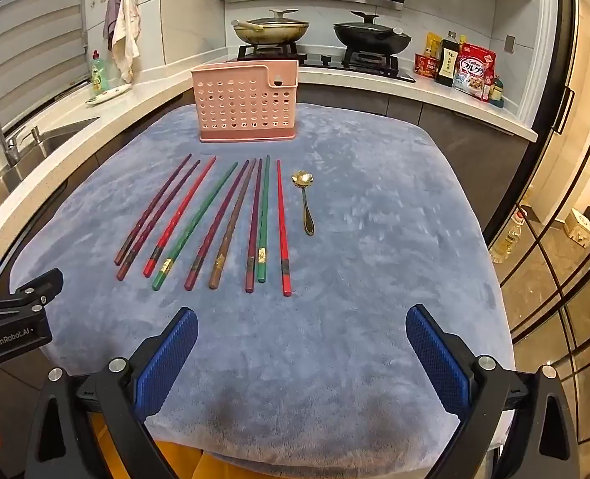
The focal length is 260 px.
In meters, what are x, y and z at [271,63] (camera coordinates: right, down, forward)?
(-0.046, -0.323, 0.396)

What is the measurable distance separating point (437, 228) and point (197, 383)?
1.079 feet

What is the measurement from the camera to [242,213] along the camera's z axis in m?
0.32

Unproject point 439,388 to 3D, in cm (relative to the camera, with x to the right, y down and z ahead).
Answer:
(5.3, 5.5, 7.3)

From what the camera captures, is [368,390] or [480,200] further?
[480,200]

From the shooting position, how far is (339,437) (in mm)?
153

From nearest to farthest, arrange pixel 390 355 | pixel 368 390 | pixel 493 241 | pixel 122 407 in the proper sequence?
pixel 122 407
pixel 368 390
pixel 390 355
pixel 493 241

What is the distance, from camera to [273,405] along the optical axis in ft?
0.56

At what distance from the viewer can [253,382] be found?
0.605 feet

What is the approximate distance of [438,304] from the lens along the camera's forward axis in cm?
23.4

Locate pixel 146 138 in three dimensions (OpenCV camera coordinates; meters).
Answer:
(-0.337, -0.226, 0.483)

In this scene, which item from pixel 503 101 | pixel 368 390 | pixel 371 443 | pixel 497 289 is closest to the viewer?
pixel 371 443

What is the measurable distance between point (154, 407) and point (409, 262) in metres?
0.27

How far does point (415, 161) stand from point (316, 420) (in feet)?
1.45

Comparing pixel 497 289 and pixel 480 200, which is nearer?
pixel 497 289

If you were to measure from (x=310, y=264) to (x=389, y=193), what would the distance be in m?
0.18

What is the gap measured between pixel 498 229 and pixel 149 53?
68.86 inches

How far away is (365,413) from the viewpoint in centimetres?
16.5

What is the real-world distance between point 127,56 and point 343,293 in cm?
109.0

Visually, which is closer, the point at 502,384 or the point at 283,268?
the point at 502,384

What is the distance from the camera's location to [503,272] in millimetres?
1102

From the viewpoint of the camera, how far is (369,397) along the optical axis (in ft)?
0.57

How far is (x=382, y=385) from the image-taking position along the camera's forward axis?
18.1 centimetres
